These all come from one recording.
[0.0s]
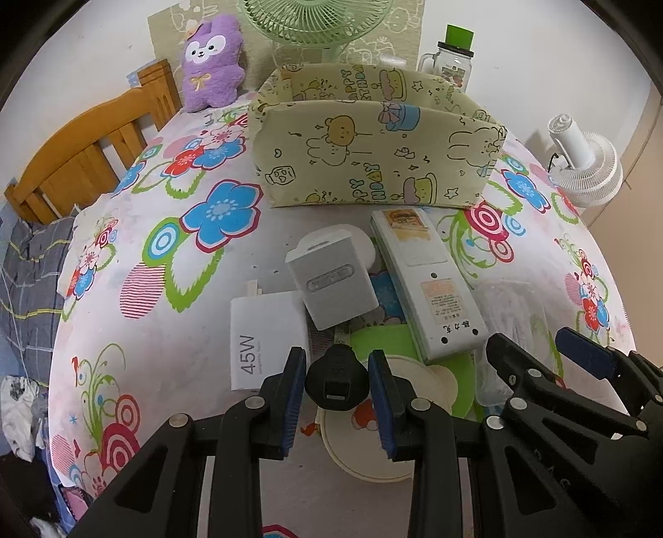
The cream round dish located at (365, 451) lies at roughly 0.11 m from the camera.
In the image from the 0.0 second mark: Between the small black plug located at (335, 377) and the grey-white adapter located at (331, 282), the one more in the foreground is the small black plug.
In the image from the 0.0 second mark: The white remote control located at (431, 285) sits 0.15 m from the camera.
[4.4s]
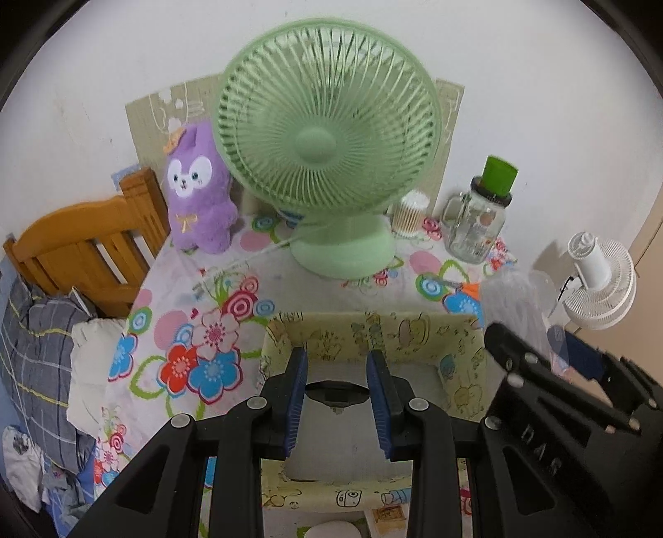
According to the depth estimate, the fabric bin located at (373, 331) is 0.23 m from the camera.
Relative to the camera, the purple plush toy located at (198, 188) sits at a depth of 0.33 m.
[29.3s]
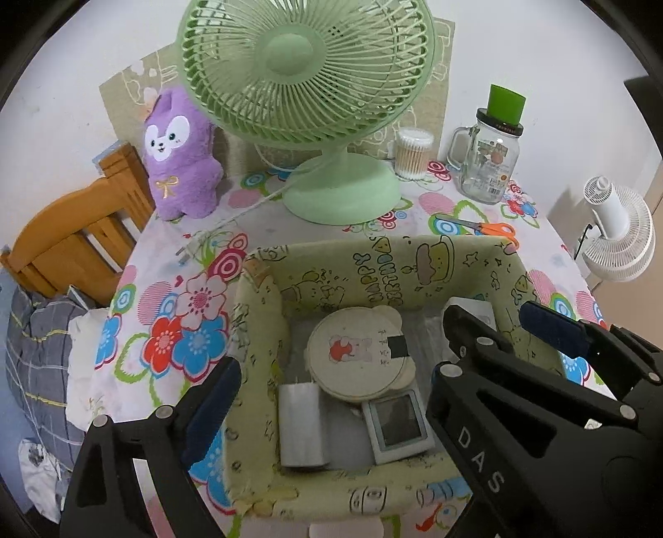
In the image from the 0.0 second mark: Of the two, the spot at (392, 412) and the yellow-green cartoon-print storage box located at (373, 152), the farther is the yellow-green cartoon-print storage box located at (373, 152).
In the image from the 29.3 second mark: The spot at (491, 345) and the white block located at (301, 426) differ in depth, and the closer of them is the spot at (491, 345).
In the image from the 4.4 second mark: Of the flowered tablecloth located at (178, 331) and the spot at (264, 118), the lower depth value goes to the spot at (264, 118).
